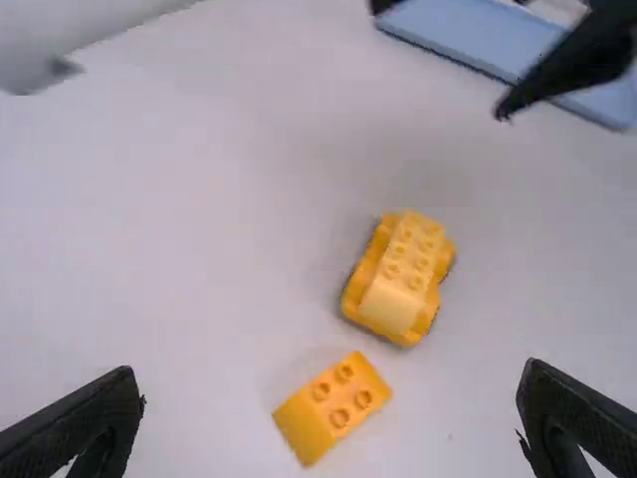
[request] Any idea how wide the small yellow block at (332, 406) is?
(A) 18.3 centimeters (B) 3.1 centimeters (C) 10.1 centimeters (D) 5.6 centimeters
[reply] B
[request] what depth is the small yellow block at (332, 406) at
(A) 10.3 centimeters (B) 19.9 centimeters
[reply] B
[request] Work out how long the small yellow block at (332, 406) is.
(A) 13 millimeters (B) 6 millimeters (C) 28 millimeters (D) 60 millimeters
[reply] D
